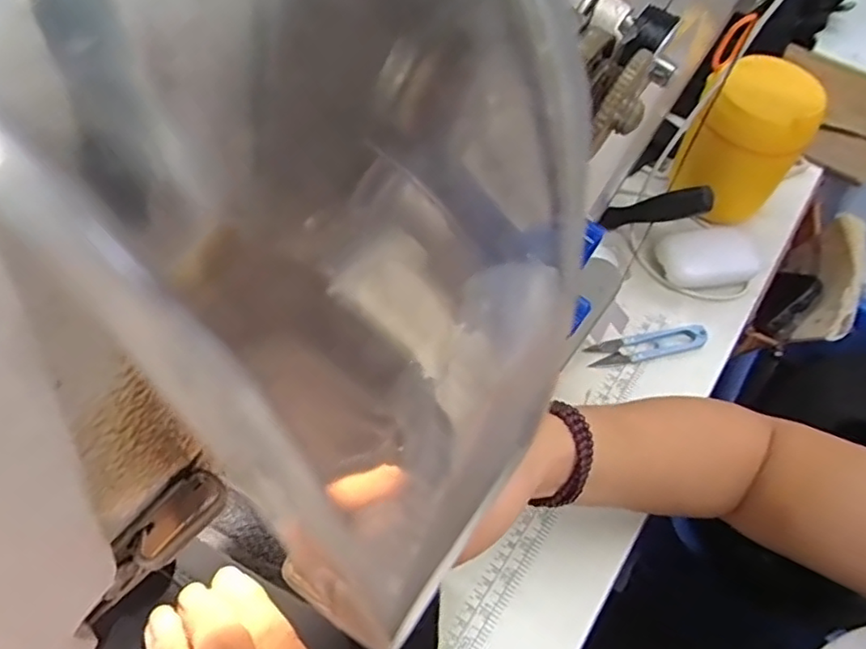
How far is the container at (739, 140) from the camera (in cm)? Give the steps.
Edges: (810, 72), (704, 218)
Real span ≈ 15.8 cm
Span in the image = √((810 − 704)² + (218 − 72)²) = 180 px
Focal length ≈ 640 px
Depth = focal length × real span ÷ span in the image = 640 × 15.8 ÷ 180 = 56.2 cm
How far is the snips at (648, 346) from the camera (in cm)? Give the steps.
Edges: (586, 352), (704, 327)
Real span ≈ 9.8 cm
Span in the image = √((704 − 586)² + (352 − 327)²) = 121 px
Depth = focal length × real span ÷ span in the image = 640 × 9.8 ÷ 121 = 51.8 cm
